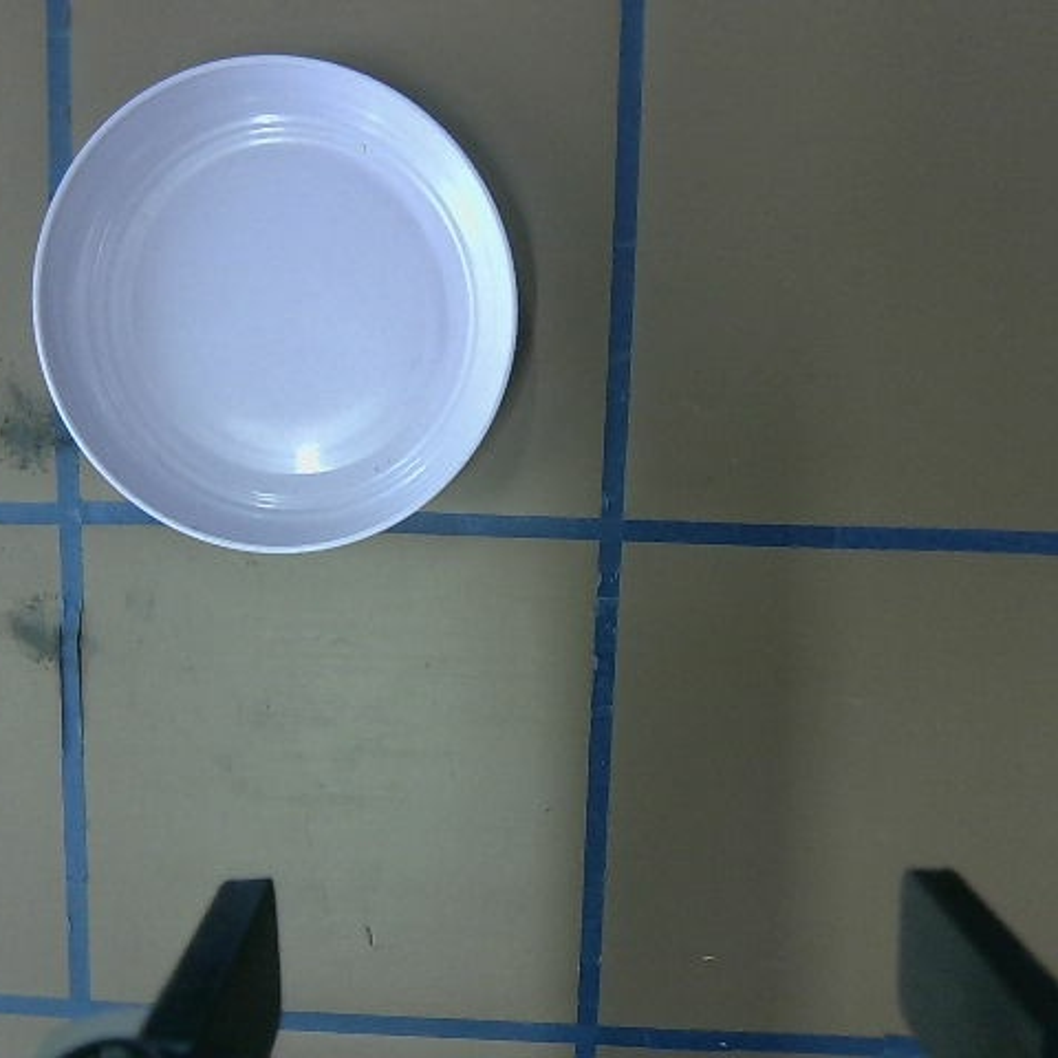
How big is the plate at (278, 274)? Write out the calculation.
Actual span ~ 19.7 cm
Edge pixels: (274, 56), (274, 549)
Apparent span = 549 - 56 = 493 px
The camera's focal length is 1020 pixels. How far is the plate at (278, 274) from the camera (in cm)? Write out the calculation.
Distance = focal length * actual span / apparent span = 1020 * 19.7 / 493 = 40.8 cm
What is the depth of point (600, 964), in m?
0.469
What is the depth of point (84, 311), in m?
0.425
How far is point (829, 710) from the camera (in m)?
0.451
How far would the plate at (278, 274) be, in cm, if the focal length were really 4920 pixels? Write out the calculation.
Distance = focal length * actual span / apparent span = 4920 * 19.7 / 493 = 196.6 cm
